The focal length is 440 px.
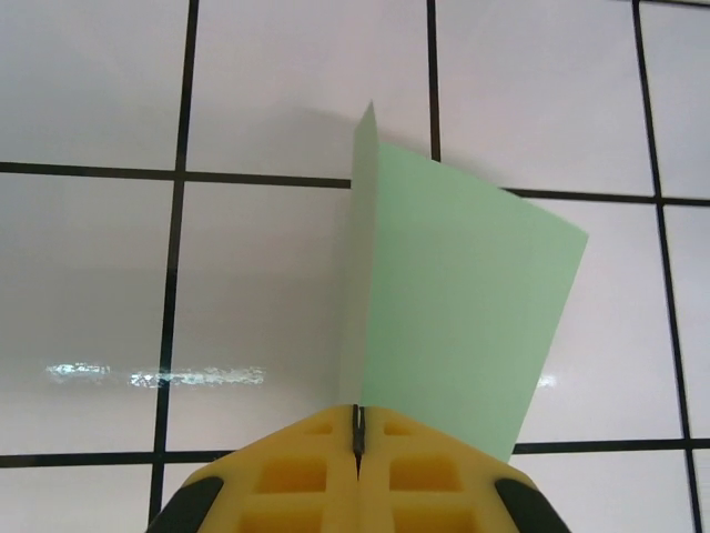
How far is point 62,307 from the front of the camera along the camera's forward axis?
0.151 metres

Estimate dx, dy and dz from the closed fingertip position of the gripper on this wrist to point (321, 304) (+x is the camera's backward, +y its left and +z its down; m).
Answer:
(-0.069, 0.013, -0.021)

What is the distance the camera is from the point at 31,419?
0.144m

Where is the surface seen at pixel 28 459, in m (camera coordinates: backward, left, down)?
(-0.142, 0.106, 0.062)

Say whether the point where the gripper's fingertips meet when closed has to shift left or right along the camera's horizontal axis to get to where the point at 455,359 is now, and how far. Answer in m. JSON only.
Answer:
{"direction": "right", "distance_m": 0.037}

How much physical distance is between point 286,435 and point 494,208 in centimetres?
13.0

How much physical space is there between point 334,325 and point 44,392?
10.0 centimetres

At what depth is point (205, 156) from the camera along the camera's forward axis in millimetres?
167

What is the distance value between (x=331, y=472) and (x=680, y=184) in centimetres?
20.6

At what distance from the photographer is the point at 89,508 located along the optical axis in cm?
14.2

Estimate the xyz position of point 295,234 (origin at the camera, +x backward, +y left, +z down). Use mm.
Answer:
(-166, 22, -13)

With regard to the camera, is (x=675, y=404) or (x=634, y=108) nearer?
(x=675, y=404)

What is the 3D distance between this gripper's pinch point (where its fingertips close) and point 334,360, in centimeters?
6.7

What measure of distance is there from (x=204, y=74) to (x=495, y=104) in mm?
120

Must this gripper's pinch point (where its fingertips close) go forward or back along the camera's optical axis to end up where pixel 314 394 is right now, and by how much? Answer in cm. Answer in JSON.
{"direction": "forward", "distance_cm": 6.4}

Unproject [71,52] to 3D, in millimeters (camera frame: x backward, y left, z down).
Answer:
(-167, 108, -83)

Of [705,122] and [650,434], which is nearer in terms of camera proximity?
[650,434]

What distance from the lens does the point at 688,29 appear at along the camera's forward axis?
206 mm

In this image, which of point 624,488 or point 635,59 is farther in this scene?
point 635,59

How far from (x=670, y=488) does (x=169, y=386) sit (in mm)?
192

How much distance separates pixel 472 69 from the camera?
0.188m

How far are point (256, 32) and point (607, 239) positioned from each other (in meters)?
0.168

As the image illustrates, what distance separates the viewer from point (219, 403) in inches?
6.01

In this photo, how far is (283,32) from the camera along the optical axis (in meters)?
0.180

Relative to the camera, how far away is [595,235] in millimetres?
182
